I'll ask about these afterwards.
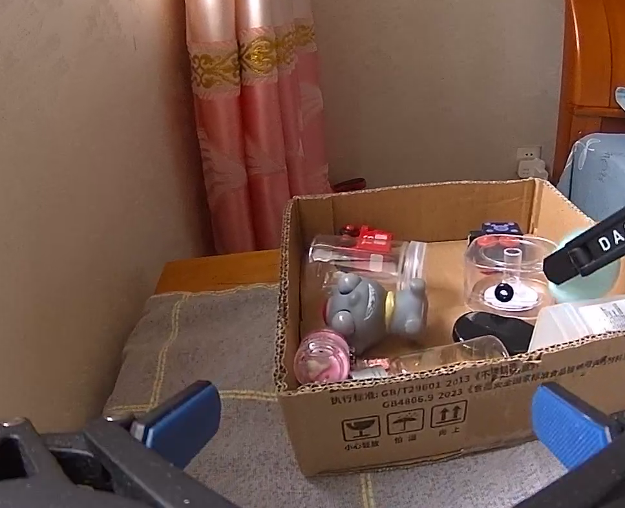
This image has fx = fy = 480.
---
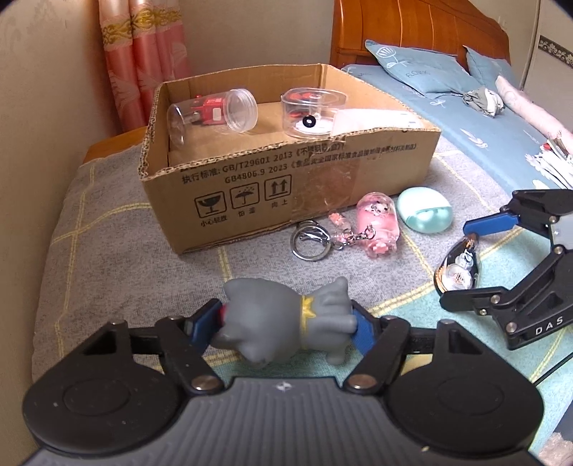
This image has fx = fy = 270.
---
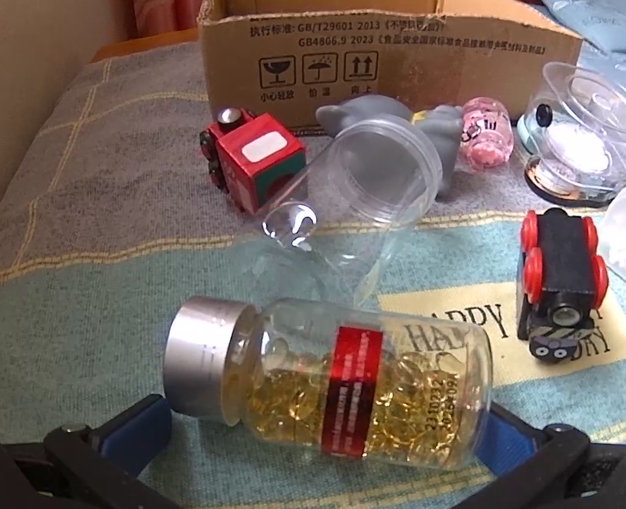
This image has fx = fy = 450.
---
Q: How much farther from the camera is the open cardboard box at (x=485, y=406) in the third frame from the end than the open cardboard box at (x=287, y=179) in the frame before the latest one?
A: 0.059 meters.
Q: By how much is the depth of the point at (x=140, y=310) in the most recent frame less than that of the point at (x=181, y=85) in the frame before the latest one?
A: 0.123 meters.
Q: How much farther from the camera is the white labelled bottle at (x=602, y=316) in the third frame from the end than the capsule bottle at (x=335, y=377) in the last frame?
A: 0.134 meters.
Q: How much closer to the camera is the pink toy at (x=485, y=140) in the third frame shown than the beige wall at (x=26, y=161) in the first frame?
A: 0.047 meters.
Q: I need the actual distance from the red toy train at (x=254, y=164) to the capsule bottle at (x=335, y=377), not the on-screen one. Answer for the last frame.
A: 0.098 meters.
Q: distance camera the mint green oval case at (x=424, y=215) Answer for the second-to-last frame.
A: 0.213 meters.
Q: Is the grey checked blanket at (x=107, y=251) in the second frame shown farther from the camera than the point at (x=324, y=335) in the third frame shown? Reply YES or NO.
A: YES.
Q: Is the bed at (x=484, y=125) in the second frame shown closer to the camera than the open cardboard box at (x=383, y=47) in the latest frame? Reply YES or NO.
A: NO.
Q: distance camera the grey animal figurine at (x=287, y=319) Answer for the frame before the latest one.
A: 0.120 meters.
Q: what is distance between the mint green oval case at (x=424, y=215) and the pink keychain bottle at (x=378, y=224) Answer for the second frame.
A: 0.059 meters.
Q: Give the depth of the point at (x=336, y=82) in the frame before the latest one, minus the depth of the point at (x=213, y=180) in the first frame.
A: -0.370 meters.
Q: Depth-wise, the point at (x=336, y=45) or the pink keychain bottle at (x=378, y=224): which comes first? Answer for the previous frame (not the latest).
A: The pink keychain bottle at (x=378, y=224).
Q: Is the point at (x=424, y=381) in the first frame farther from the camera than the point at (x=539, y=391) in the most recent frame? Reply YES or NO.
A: YES.
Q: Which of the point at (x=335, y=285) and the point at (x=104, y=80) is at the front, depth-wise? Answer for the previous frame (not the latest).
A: The point at (x=335, y=285).
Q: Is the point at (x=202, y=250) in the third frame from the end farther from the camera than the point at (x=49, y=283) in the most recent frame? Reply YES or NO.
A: YES.
